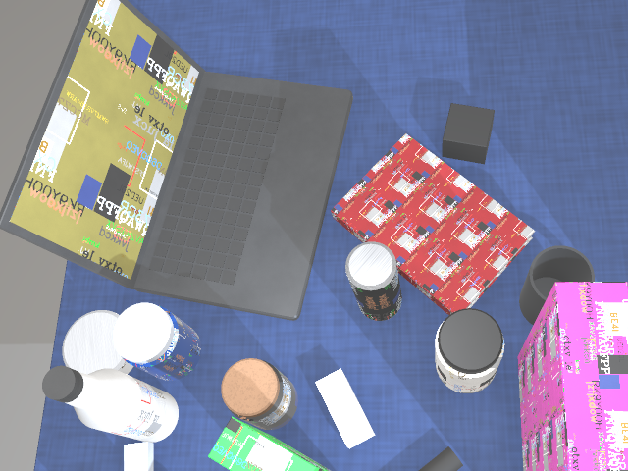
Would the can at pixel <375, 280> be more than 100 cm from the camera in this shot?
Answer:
No.
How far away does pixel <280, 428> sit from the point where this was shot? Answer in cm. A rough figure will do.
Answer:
84 cm.
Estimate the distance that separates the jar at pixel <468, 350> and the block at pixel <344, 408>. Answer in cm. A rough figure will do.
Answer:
17 cm.
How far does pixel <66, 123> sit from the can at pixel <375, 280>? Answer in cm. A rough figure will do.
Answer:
39 cm.
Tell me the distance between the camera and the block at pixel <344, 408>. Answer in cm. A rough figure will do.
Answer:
80 cm.
